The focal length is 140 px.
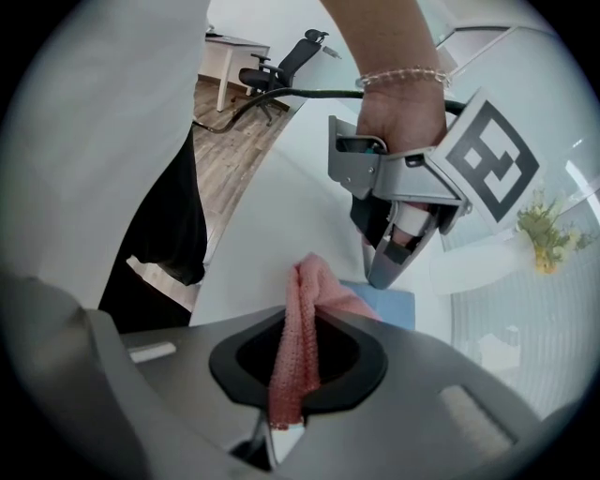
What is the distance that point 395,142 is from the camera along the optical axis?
7.8 centimetres

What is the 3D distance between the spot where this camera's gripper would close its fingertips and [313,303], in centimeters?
1.5

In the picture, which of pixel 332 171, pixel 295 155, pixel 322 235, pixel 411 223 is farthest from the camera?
pixel 295 155

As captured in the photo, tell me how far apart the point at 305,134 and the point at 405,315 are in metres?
0.353

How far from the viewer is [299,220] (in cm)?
15.5

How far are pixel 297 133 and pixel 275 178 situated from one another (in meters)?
0.130

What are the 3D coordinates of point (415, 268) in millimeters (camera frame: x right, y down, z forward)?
(236, 64, 248)

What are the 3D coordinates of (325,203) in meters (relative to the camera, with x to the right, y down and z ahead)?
(0.030, -0.045, 0.184)

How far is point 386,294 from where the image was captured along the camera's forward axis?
0.172 metres

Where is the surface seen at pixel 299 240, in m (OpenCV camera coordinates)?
(-0.004, 0.003, 0.147)

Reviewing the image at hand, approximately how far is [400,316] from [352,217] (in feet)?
0.542

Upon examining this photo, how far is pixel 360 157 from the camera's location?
10.3cm

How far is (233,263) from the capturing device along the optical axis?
0.111m

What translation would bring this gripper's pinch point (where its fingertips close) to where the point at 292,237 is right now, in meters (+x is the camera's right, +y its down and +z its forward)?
(-0.004, -0.053, 0.038)

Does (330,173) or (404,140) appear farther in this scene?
(330,173)

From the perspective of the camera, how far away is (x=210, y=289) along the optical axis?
9.6 cm

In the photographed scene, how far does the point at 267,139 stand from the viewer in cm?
148.8

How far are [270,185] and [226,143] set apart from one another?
5.227 ft

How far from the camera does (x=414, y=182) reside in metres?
0.070

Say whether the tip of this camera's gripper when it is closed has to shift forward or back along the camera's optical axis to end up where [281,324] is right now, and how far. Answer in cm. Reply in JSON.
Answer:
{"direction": "back", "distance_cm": 1.8}

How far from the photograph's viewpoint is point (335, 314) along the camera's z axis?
9.4 cm

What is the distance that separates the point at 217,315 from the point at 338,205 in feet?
0.616

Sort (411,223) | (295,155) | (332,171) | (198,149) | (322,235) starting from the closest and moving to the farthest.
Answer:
(411,223), (332,171), (322,235), (295,155), (198,149)

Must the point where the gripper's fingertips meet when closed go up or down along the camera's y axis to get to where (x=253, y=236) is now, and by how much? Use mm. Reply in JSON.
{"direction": "up", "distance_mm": 54}

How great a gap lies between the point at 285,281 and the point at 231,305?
0.166 ft

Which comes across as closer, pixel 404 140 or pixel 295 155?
pixel 404 140

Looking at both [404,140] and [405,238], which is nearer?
[404,140]
